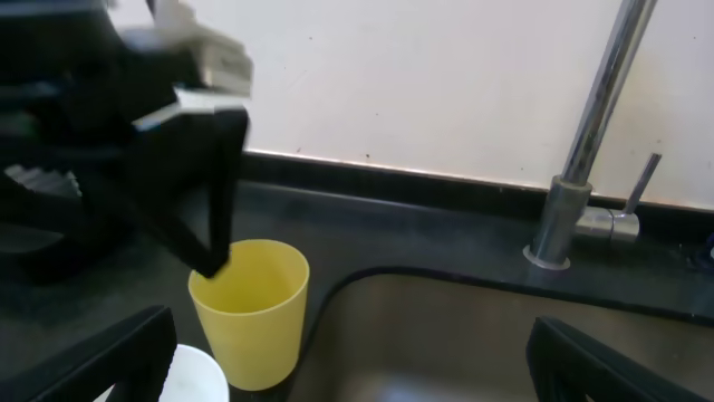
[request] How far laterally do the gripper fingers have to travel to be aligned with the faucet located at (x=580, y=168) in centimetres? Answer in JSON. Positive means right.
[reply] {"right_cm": 20.6}
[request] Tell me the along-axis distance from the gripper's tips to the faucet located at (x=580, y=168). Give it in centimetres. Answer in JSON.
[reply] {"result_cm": 24.6}
